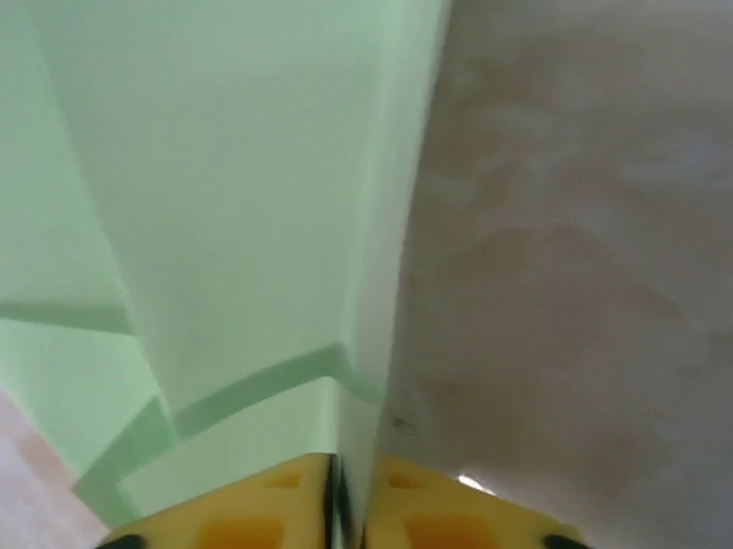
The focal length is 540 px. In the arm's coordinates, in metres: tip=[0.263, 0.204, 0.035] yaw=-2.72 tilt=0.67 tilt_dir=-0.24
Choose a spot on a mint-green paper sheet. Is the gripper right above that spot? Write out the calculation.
Mint-green paper sheet: at (177, 241)
Spot straight below the gripper: (407, 436)
Gap right in the picture: about -0.065 m
Gap up in the picture: about 0.042 m
Picture right, in the arm's axes = (cos(yaw), sin(yaw)) = (cos(-2.72), sin(-2.72)) = (-0.912, -0.409)
Picture up, in the arm's axes = (-sin(yaw), cos(yaw)) = (0.409, -0.912)
Move = gap right * picture right + gap up * picture up = -0.065 * (-0.912, -0.409) + 0.042 * (0.409, -0.912) = (0.076, -0.012) m
New position = tip + move = (0.263, 0.204) + (0.076, -0.012) = (0.339, 0.192) m
Distance to move = sqrt(0.076^2 + (-0.012)^2) = 0.077 m
Lined up (within 0.02 m)? 0.077 >= 0.02, so no
